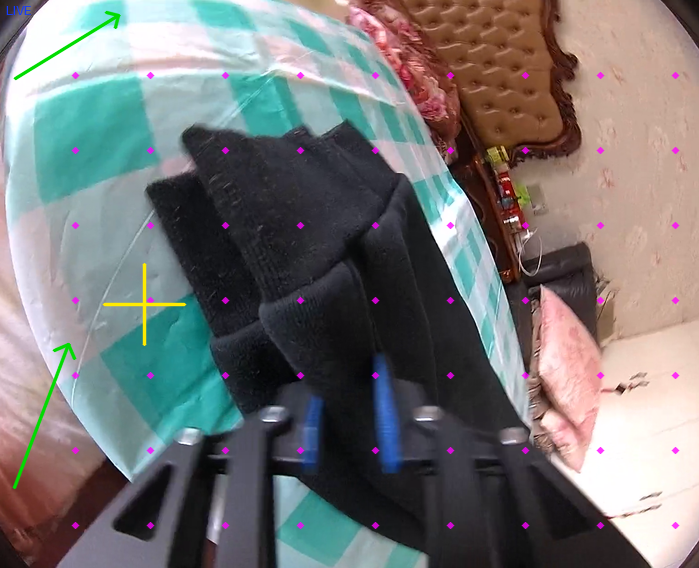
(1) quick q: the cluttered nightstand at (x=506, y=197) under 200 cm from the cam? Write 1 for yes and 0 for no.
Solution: 1
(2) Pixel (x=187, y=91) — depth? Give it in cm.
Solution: 10.2
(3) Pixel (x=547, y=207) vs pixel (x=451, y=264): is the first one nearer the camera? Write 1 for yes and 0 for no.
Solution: 0
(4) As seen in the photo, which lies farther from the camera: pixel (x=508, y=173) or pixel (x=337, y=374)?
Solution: pixel (x=508, y=173)
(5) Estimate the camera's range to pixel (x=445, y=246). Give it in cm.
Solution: 36.3
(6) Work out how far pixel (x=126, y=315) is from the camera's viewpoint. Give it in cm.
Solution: 7.9
